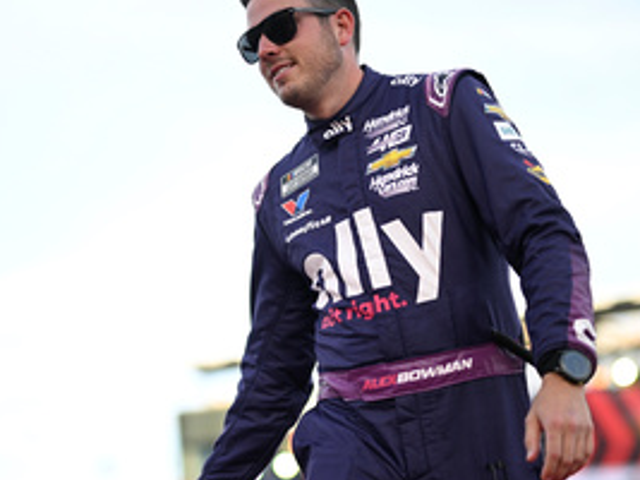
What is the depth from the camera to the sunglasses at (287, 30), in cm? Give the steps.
Edges: (245, 62), (331, 8)
Actual span across the line of sight ~ 16.9 cm
Apparent span = sqrt((331 - 245)**2 + (62 - 8)**2) = 102 px
Focal length ~ 1700 px
Distance = focal length * actual span / apparent span = 1700 * 16.9 / 102 = 281.7 cm
